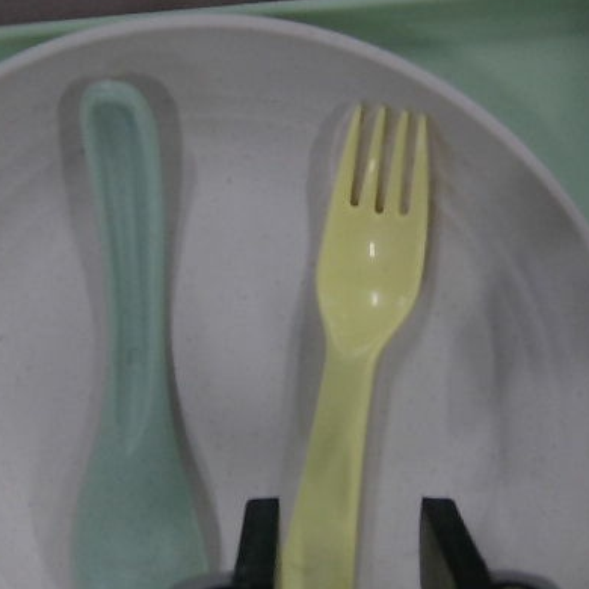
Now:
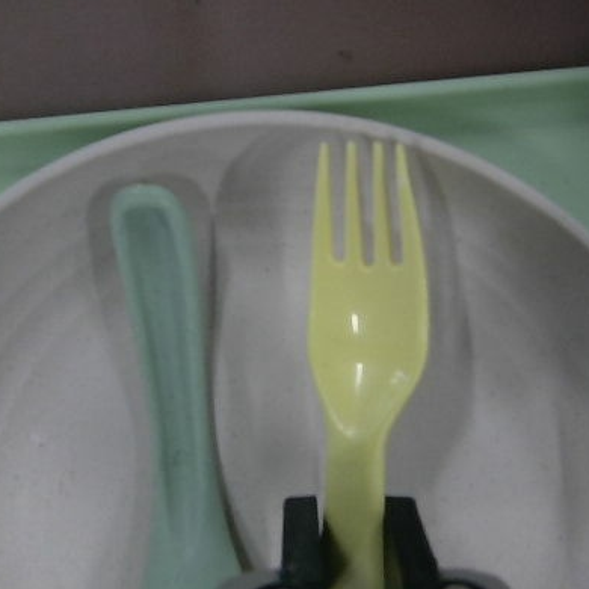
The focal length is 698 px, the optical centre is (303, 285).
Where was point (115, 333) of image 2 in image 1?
[78, 232]
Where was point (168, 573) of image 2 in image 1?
[117, 467]
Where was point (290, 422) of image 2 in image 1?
[243, 330]
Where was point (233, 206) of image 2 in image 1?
[198, 114]
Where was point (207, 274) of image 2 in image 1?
[170, 180]
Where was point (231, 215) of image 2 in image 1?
[197, 123]
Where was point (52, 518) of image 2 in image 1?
[7, 410]
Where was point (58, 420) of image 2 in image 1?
[18, 315]
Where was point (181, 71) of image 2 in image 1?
out of view
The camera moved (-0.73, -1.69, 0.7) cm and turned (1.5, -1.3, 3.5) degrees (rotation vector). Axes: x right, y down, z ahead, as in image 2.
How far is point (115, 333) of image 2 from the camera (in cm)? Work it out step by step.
Match in image 1: (78, 232)
Lens distortion: small
Corrected for the turn = (78, 232) rotated by (-1.5, 1.3, -3.5) degrees = (93, 264)
Shift in y = 264 − 333 = -69 px
Pixels from centre = 264 − 285 = -21 px
Depth = (focal length × move down − pixels from centre × move ahead) ÷ shift = (698 × (-1.69) − (-21) × 0.7) ÷ (-69) = (-1179.62 − (-14.7)) ÷ (-69) = -1164.92 ÷ (-69) = 16.9 cm
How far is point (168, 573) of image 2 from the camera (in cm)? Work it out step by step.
Match in image 1: (117, 467)
Lens distortion: small
Corrected for the turn = (117, 467) rotated by (-1.5, 1.3, -3.5) degrees = (145, 496)
Shift in y = 496 − 573 = -77 px
Pixels from centre = 496 − 285 = 211 px
Depth = (focal length × move down − pixels from centre × move ahead) ÷ shift = (698 × (-1.69) − 211 × 0.7) ÷ (-77) = (-1179.62 − 147.7) ÷ (-77) = -1327.32 ÷ (-77) = 17.2 cm
